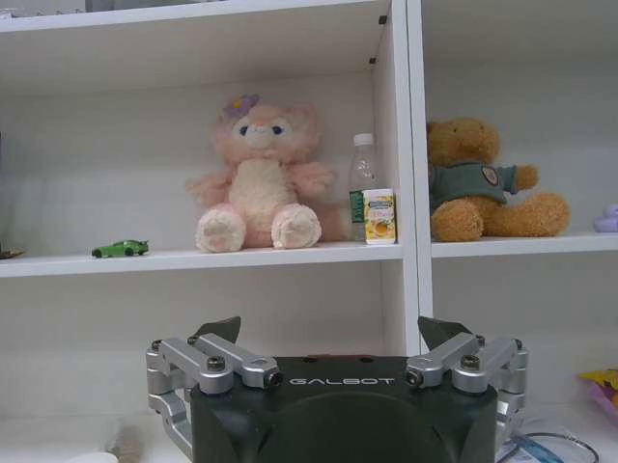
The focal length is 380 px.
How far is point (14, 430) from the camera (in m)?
0.746
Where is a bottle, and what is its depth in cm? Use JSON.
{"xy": [363, 178], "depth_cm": 61.8}
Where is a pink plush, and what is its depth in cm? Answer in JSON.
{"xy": [263, 204], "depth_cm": 60.5}
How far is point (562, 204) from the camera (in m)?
0.540
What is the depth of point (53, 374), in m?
0.790
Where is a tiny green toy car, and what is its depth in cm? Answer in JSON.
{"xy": [131, 246], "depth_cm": 56.9}
